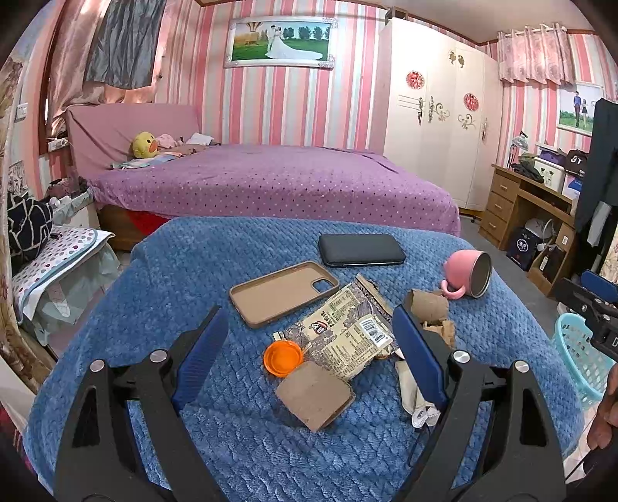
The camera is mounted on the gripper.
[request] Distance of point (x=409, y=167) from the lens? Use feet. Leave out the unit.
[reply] 7.3
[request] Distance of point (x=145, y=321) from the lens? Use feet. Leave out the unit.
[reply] 0.8
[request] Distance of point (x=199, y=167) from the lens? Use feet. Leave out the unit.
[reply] 3.9
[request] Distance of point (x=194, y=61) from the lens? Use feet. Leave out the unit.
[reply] 6.8
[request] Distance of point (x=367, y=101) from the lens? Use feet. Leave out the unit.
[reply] 8.0
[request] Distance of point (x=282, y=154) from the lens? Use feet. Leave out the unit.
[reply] 5.5
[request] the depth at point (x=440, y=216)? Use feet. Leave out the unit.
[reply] 3.4
